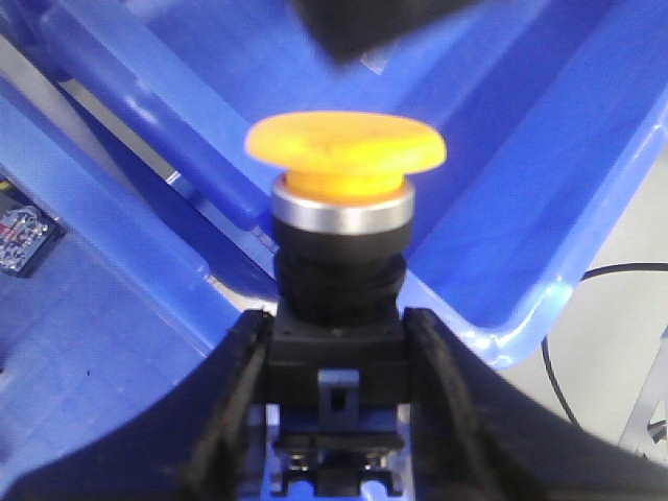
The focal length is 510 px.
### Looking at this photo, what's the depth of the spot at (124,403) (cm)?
30.5 cm

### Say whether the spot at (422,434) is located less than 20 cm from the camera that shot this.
yes

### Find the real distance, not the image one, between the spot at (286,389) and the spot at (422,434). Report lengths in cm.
2.8 cm

